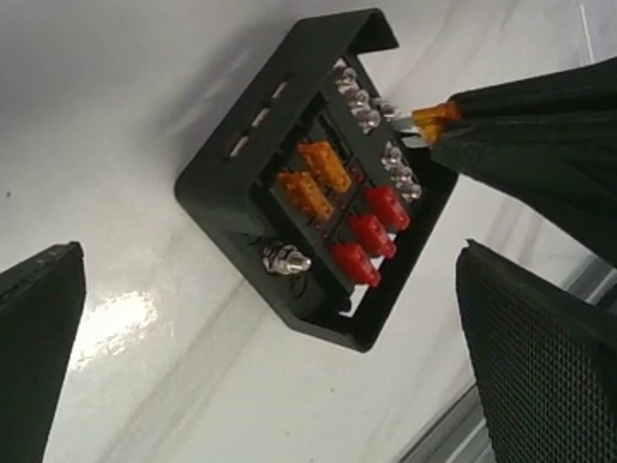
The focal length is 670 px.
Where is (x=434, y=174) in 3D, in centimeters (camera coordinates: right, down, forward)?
(4.9, -2.3, 26.4)

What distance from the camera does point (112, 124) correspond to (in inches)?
7.29

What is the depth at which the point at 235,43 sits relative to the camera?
8.46 inches

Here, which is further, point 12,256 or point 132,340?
point 132,340

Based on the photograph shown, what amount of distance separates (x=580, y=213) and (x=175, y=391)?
132 millimetres

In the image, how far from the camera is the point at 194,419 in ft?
0.734

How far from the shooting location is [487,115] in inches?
7.02

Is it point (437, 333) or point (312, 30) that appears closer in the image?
point (312, 30)

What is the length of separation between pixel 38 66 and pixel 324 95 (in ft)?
0.284

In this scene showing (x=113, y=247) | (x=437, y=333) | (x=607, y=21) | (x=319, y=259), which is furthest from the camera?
(x=607, y=21)

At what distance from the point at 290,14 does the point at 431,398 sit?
201mm

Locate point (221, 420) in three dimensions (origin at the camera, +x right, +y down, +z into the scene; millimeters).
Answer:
(-30, 64, 233)

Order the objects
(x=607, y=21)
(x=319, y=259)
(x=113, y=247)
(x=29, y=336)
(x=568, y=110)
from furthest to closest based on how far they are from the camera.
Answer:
(x=607, y=21)
(x=319, y=259)
(x=113, y=247)
(x=568, y=110)
(x=29, y=336)

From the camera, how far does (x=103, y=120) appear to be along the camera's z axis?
0.183 meters

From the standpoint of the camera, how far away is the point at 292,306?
9.19 inches

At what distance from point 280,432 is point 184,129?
12.2 centimetres

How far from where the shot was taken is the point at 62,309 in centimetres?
13.4

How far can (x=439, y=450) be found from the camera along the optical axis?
35.0cm

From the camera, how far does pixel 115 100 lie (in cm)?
18.5

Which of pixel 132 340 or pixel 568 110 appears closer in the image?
pixel 568 110

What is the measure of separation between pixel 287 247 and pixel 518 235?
0.703 ft

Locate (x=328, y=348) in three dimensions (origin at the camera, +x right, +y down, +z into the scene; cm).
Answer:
(0.7, 4.6, 27.2)

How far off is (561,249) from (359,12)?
0.282 meters
